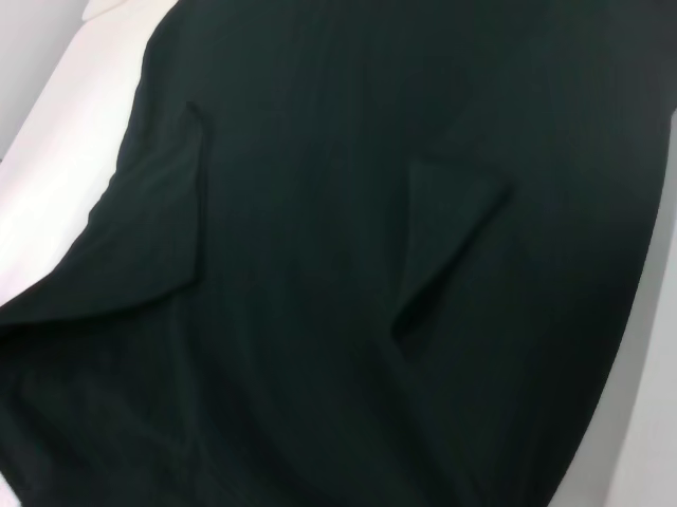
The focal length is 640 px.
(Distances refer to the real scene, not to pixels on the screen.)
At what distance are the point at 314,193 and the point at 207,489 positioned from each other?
17.3 centimetres

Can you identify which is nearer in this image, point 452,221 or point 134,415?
point 452,221

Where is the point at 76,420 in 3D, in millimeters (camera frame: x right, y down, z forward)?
(-174, 107, 420)

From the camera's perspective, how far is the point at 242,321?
0.370m

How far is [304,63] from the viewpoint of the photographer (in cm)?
45.8

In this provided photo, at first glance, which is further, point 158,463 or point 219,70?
point 219,70

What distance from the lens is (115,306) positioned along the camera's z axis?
0.460 metres

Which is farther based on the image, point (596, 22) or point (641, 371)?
point (596, 22)

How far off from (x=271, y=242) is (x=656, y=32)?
0.744 ft

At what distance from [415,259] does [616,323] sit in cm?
9.7

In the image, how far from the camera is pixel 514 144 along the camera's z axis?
30.8 cm

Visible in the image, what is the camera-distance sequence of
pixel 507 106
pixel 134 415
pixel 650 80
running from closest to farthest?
pixel 650 80
pixel 507 106
pixel 134 415

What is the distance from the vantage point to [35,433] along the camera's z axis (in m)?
0.432

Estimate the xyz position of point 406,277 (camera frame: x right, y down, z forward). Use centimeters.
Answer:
(3.0, 1.1, 31.0)

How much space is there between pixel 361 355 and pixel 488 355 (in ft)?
0.213

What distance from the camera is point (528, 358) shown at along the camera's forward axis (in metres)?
0.254

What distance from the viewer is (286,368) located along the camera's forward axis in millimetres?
329

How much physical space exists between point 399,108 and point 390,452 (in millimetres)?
195

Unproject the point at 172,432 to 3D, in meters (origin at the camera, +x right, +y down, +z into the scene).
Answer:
(-0.096, 0.099, 0.361)

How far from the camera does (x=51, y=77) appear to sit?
869mm

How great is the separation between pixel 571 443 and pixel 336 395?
10.6 cm

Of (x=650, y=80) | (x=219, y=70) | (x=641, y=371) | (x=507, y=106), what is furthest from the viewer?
(x=219, y=70)

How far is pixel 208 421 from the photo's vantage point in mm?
344
